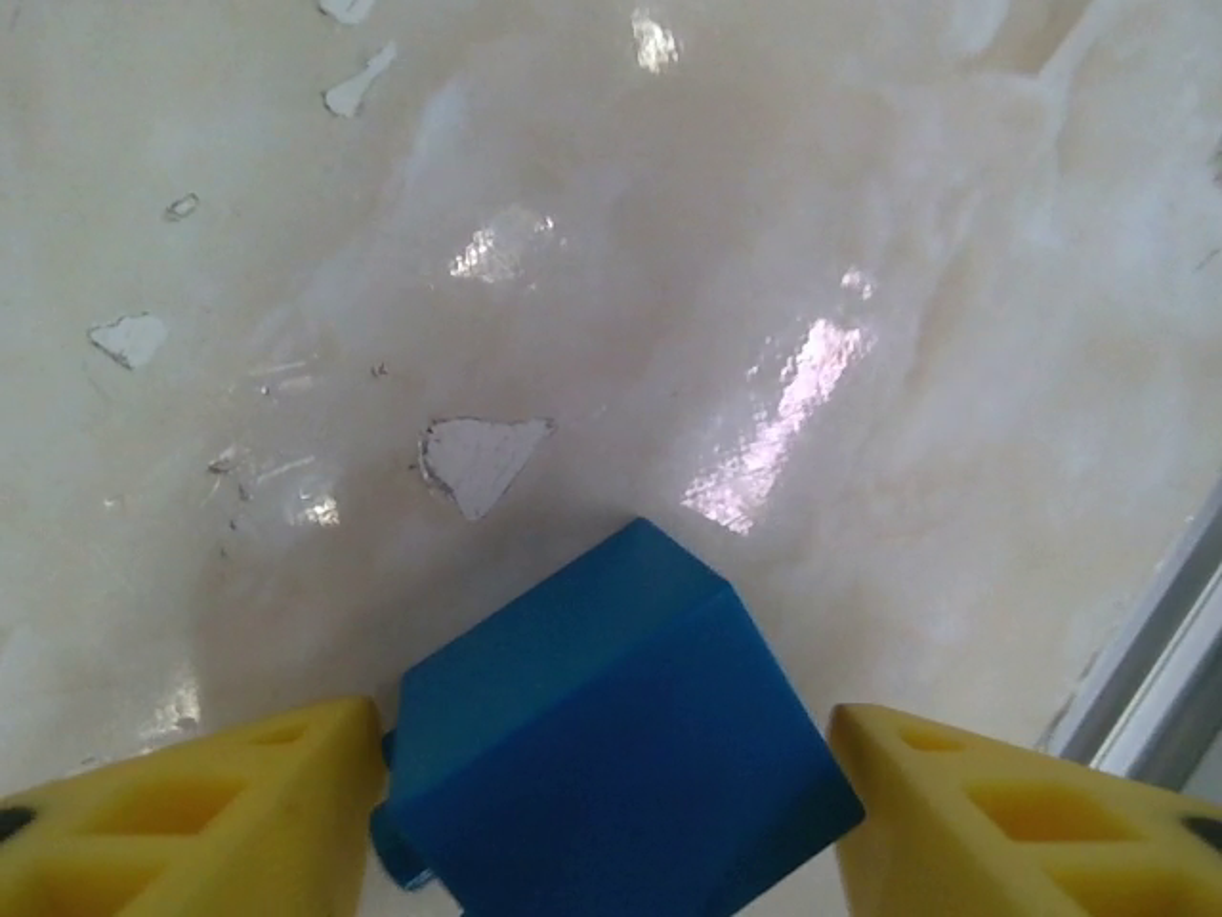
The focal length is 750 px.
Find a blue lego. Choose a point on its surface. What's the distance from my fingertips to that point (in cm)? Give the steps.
Where the fingertips would meet: pixel (605, 738), depth ≈ 9.4 cm
Blue lego: pixel (608, 753), depth ≈ 7.4 cm
Ahead = object depth − fingertip depth = 7.4 − 9.4 = -2.0 cm
Right of the fingertips ≈ 0.0 cm
Down from the fingertips ≈ -0.6 cm
Straight-line distance = √(ahead² + right² + down²) = √((-2.0)² + 0.0² + (-0.6)²) = 2.1 cm
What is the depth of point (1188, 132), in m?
0.111
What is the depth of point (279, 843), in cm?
6.6
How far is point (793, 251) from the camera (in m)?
0.101
